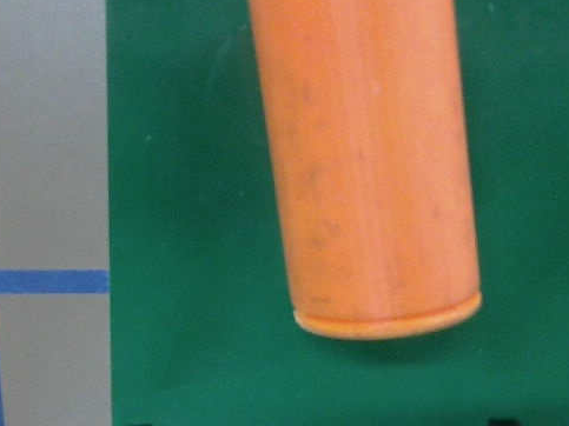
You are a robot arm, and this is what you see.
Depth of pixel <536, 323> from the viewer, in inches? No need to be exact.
approximately 6 inches
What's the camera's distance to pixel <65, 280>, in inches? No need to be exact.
approximately 9 inches
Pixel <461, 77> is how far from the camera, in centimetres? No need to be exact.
approximately 15 centimetres
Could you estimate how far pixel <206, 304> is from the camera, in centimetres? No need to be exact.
approximately 15 centimetres
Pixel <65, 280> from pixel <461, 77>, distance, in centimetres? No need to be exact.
approximately 17 centimetres
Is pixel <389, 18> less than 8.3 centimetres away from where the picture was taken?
no
